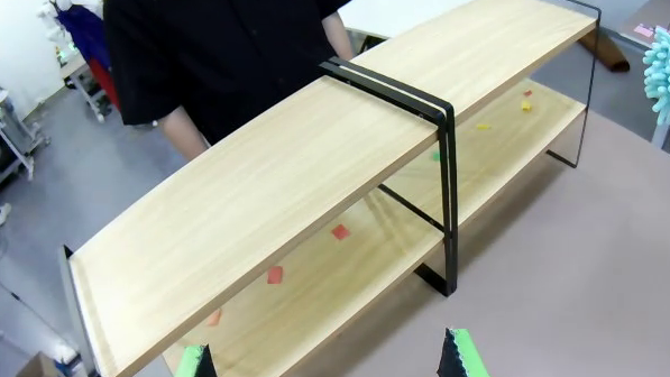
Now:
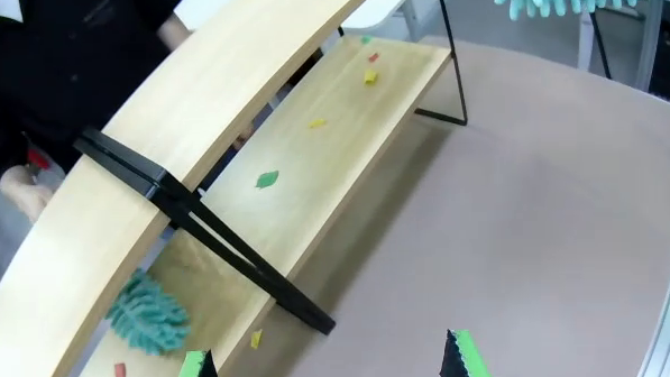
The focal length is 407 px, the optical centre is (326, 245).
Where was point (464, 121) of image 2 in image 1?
[574, 165]
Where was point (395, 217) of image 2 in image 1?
[513, 221]
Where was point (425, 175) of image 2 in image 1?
[540, 197]
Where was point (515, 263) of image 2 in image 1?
[600, 278]
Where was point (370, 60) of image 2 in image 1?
[525, 94]
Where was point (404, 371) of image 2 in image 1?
[507, 339]
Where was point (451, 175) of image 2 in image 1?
[560, 202]
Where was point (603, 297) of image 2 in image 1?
[658, 319]
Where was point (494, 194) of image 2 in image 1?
[590, 225]
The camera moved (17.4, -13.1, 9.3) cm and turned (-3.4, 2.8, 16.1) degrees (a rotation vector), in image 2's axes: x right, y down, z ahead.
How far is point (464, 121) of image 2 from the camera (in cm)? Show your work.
Match in image 1: (574, 165)
Lens distortion: too large to triangulate
Depth by eye ≈ 64.3 cm
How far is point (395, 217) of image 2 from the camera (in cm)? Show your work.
Match in image 1: (513, 221)
Lens distortion: too large to triangulate
Depth by eye ≈ 61.1 cm
